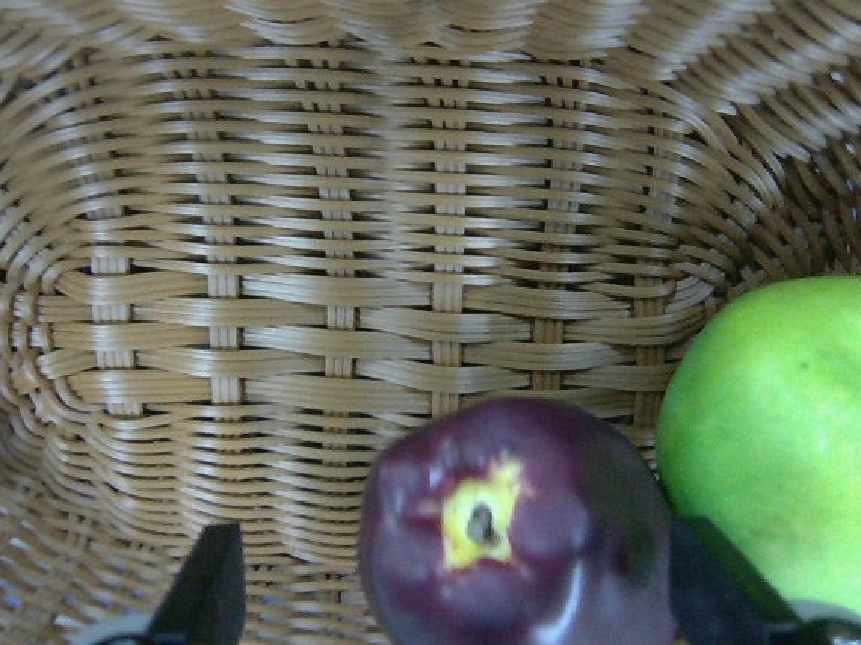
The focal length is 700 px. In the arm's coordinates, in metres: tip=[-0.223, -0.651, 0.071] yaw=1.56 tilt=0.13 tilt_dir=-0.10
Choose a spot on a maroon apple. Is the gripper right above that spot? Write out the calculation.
Maroon apple: at (515, 517)
Where the gripper would land: (452, 535)
Offset right in the image ≈ 0.012 m
Offset up in the image ≈ 0.012 m
Image right, in the arm's axes = (cos(yaw), sin(yaw)) = (cos(1.56), sin(1.56)) = (0.011, 1.000)
Image up, in the arm's axes = (-sin(yaw), cos(yaw)) = (-1.000, 0.011)
Move = offset right × image right + offset up × image up = 0.012 × (0.011, 1.000) + 0.012 × (-1.000, 0.011) = (-0.012, 0.012) m
Goal = tip + move = (-0.223, -0.651) + (-0.012, 0.012) = (-0.235, -0.639) m
Length of the move = √((-0.012)² + 0.012²) = 0.017 m
Lined up (within 0.02 m)? 0.017 < 0.02, so yes
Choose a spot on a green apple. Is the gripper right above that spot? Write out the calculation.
Green apple: at (768, 434)
Where the gripper would land: (452, 535)
Offset right in the image ≈ 0.069 m
Offset up in the image ≈ 0.024 m
Image right, in the arm's axes = (cos(yaw), sin(yaw)) = (cos(1.56), sin(1.56)) = (0.011, 1.000)
Image up, in the arm's axes = (-sin(yaw), cos(yaw)) = (-1.000, 0.011)
Move = offset right × image right + offset up × image up = 0.069 × (0.011, 1.000) + 0.024 × (-1.000, 0.011) = (-0.023, 0.069) m
Goal = tip + move = (-0.223, -0.651) + (-0.023, 0.069) = (-0.246, -0.582) m
Length of the move = √((-0.023)² + 0.069²) = 0.073 m
Lined up (within 0.02 m)? 0.073 ≥ 0.02, so no
